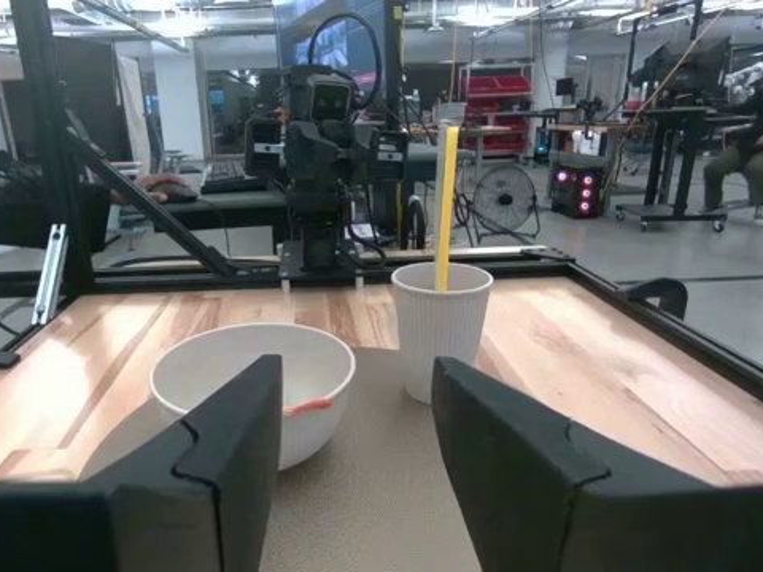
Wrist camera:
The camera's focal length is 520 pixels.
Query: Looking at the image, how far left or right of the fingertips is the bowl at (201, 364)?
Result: left 9.9 centimeters
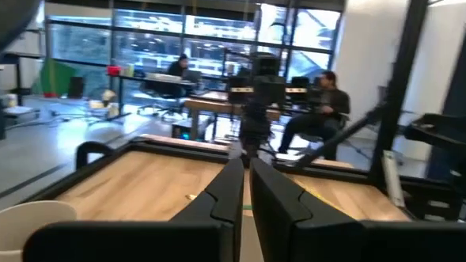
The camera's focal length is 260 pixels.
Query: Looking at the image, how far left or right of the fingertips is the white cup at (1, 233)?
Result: left 23.4 centimeters
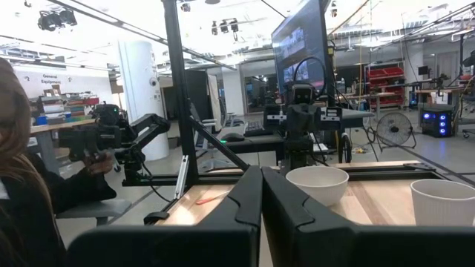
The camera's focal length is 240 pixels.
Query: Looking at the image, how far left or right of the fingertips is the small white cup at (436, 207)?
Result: right 28.6 centimeters
